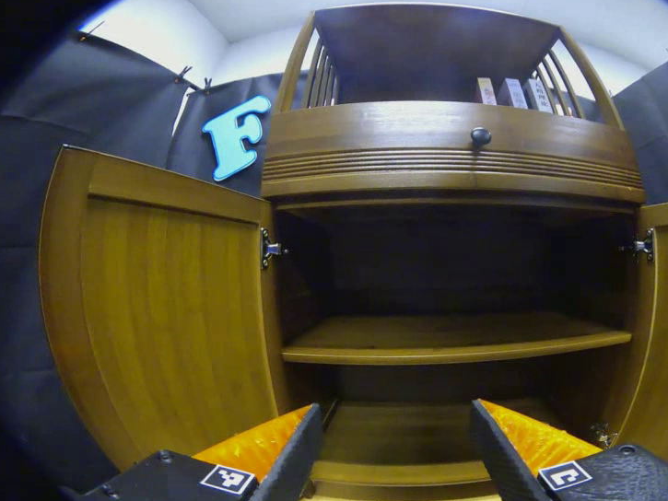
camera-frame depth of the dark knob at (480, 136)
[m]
0.288 m.

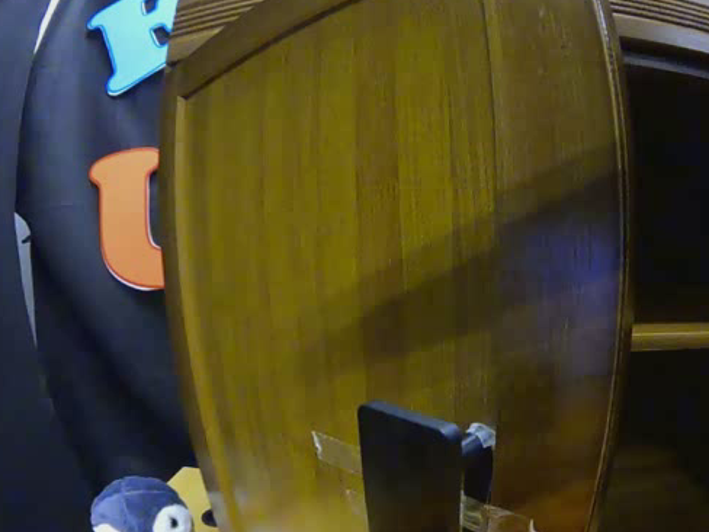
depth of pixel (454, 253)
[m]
0.132 m.

